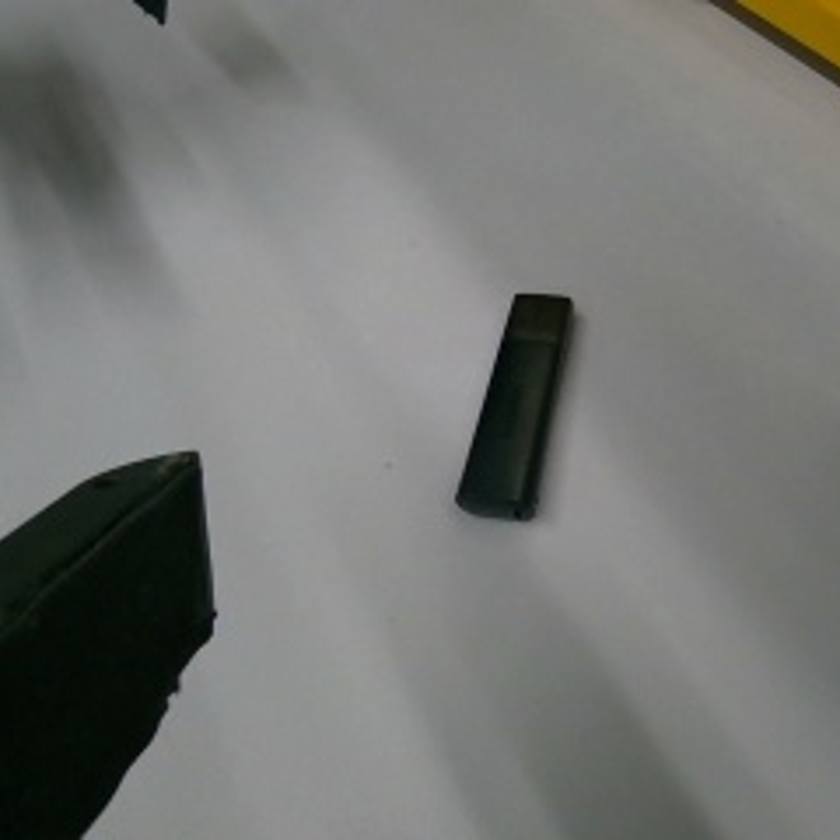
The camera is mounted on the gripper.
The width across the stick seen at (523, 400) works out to 1.6 cm.
